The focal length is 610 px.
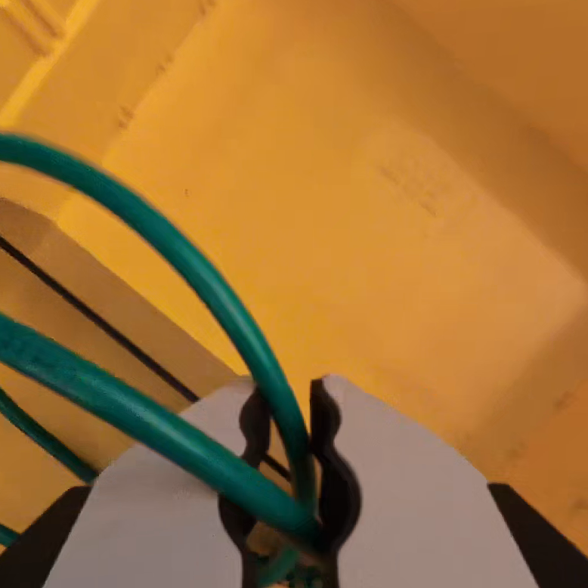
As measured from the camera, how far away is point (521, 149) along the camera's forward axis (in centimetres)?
22.5

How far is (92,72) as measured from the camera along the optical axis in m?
0.20

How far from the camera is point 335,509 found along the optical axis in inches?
3.77

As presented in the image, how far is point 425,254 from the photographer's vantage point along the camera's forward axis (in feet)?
0.73

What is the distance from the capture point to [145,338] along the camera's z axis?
0.23 meters

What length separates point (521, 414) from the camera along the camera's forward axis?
218mm

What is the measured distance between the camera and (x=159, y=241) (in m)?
0.11

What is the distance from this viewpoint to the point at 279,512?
9.5 cm
